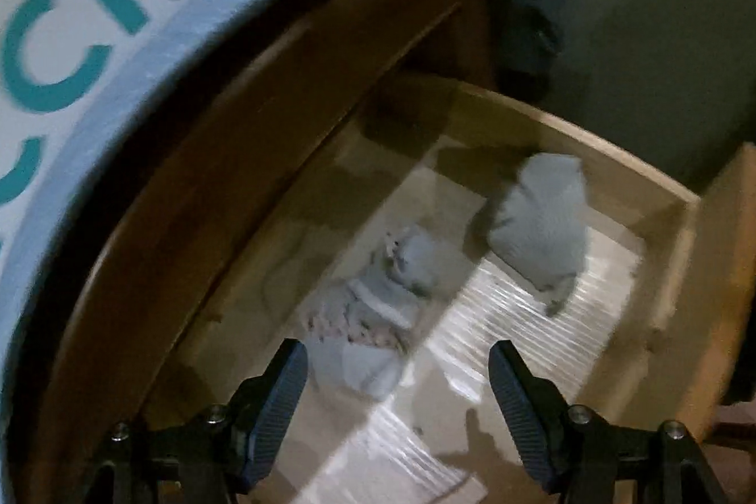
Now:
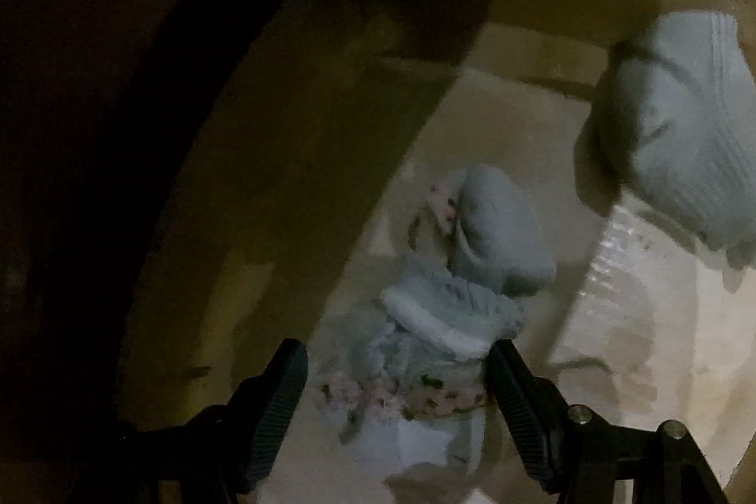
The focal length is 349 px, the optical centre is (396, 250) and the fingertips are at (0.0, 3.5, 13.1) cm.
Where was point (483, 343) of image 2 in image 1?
[394, 313]
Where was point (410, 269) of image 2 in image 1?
[366, 273]
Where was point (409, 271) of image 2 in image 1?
[365, 273]
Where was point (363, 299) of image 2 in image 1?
[336, 282]
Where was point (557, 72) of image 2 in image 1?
[474, 177]
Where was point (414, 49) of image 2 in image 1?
[395, 146]
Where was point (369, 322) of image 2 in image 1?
[338, 293]
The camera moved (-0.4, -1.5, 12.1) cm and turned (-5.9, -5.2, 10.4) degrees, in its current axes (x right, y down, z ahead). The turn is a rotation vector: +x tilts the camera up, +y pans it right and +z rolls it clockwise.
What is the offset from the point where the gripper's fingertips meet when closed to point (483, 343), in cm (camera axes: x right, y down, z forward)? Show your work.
Match in image 1: (394, 313)
Lens distortion: small
Corrected for the turn = (394, 313) rotated by (5.9, 5.2, -10.4) degrees = (434, 273)
Parallax in y = 273 − 343 = -70 px
Pixels from centre = 273 − 250 = 23 px
Depth = (focal length × move down − pixels from centre × move ahead) / parallax = (349 × (-1.5) − 23 × 12.1) / (-70) = (-523.5 − 278.3) / (-70) = -801.8 / (-70) = 11.5 cm
Right of the camera ≈ 3.0 cm
Down from the camera ≈ 3.2 cm
From the fingertips = (right, down, depth) − fingertips = (3.0, 3.2, 11.5) − (0.0, 3.5, 13.1) = (3.0, -0.3, -1.6) cm
If I closed now, would that point be between the fingertips? maybe
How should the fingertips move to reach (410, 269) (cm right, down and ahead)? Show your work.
Match in image 1: (366, 273)
Lens distortion: small
Corrected for the turn = (366, 273) rotated by (5.9, 5.2, -10.4) degrees = (399, 239)
Parallax in y = 239 − 269 = -30 px
Pixels from centre = 239 − 250 = -11 px
Depth = (focal length × move down − pixels from centre × move ahead) / parallax = (349 × (-1.5) − (-11) × 12.1) / (-30) = (-523.5 − (-133.1)) / (-30) = -390.4 / (-30) = 13.0 cm
Right of the camera = (x − centre x) × depth / focal length = (410 − 396) × 13.0 / 349 = 0.5 cm
Down from the camera = (y − centre y) × depth / focal length = (269 − 250) × 13.0 / 349 = 0.7 cm
From the fingertips = (right, down, depth) − fingertips = (0.5, 0.7, 13.0) − (0.0, 3.5, 13.1) = (0.5, -2.8, -0.1) cm
If I closed now, would that point be between the fingertips? no
